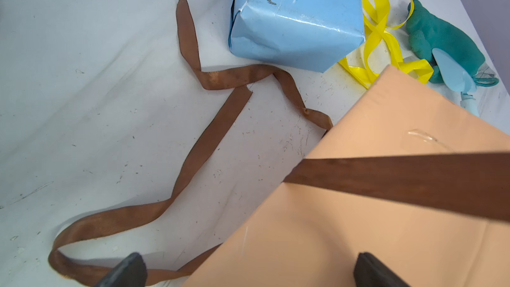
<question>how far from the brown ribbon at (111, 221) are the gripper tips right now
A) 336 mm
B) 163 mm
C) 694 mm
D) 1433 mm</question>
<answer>B</answer>
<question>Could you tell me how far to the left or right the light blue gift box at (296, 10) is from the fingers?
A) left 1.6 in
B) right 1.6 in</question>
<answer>B</answer>
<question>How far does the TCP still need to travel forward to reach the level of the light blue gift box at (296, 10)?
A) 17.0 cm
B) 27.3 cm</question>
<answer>A</answer>
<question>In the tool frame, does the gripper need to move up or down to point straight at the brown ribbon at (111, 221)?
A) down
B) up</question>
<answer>A</answer>
